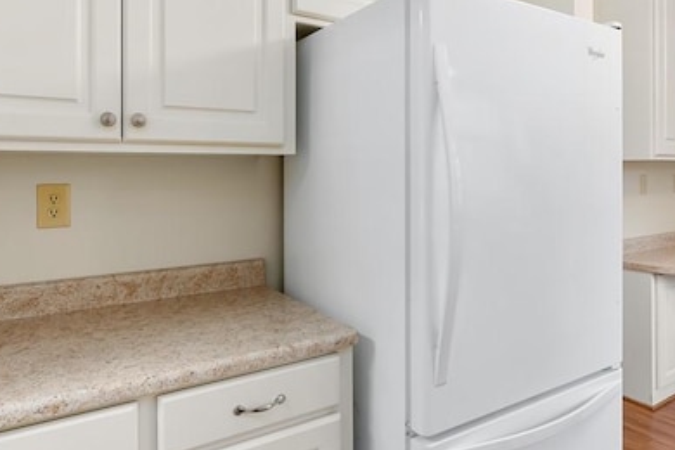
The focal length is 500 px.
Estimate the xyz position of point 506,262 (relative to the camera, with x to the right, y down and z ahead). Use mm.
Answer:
(413, 86, 1206)

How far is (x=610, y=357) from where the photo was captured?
150cm

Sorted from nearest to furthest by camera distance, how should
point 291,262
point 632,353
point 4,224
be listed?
point 4,224 < point 291,262 < point 632,353

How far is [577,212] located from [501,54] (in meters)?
0.50

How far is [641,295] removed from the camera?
273cm

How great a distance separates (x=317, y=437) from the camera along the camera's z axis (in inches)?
49.0

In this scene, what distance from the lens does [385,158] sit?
119 centimetres

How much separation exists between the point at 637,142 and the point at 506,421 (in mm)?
2188

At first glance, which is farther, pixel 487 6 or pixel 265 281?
pixel 265 281

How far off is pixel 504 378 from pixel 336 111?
0.81 m

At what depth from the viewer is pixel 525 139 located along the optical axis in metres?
1.20

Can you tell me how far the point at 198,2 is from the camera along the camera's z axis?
1.26m

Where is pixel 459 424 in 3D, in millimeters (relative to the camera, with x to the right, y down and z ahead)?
(286, 457, 1195)

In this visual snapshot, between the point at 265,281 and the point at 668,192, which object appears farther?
the point at 668,192

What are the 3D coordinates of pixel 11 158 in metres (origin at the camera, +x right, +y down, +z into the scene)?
(-0.90, -0.19, 1.40)

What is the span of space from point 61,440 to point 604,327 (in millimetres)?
1381

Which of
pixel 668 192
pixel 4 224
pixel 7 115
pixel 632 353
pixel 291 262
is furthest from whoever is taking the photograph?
pixel 668 192

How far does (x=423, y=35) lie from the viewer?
3.43 ft

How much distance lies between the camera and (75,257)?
4.95 ft

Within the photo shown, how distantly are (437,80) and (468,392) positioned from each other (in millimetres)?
721

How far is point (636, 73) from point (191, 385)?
285 cm

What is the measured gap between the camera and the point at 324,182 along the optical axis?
4.76ft

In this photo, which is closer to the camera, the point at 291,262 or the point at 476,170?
the point at 476,170
